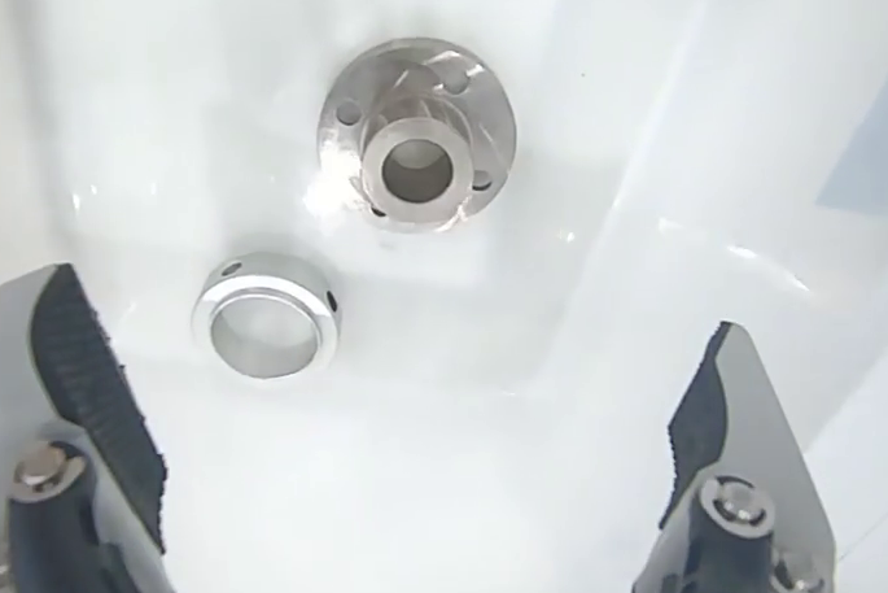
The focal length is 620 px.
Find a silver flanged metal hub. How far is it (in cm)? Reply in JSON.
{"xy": [419, 121], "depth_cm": 15.4}
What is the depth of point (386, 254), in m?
0.207
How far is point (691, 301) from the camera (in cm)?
21.6
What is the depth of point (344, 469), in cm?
27.4
